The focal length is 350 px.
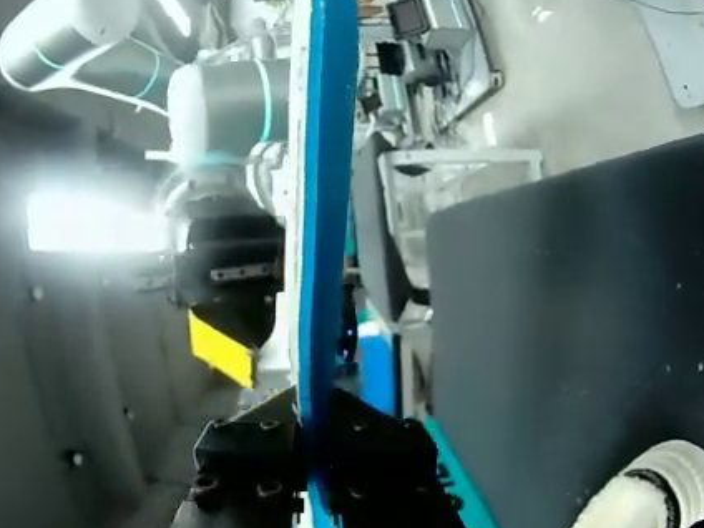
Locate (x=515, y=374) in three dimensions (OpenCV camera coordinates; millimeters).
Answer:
(178, 117, 336)

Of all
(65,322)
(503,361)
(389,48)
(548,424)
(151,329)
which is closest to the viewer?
(548,424)

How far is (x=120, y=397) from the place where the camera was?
8.938ft

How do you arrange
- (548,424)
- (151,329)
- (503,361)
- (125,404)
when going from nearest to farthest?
(548,424) → (503,361) → (125,404) → (151,329)

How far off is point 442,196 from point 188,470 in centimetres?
405.4

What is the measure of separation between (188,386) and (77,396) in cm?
227.6

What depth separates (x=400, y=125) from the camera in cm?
299.4

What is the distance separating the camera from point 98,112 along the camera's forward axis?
2.26 m

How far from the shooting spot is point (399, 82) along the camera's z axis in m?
2.74

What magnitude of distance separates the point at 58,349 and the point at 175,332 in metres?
2.11

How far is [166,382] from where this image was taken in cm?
376.8

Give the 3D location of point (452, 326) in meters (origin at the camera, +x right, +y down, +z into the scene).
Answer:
(0.165, 0.100, 0.551)

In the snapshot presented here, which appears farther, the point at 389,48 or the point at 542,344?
the point at 389,48

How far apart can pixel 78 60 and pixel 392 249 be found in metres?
1.10

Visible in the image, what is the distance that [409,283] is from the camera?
1.25 metres

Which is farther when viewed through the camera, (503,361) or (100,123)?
(100,123)

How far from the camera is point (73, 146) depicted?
6.643ft

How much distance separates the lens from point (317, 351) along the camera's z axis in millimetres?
81

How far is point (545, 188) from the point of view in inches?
10.37

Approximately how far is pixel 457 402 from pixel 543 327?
299 mm

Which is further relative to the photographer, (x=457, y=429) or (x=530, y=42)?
(x=530, y=42)

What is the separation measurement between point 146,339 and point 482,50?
407.3 cm

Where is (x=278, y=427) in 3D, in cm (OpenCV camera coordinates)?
(-1.8, 4.2, 8.2)
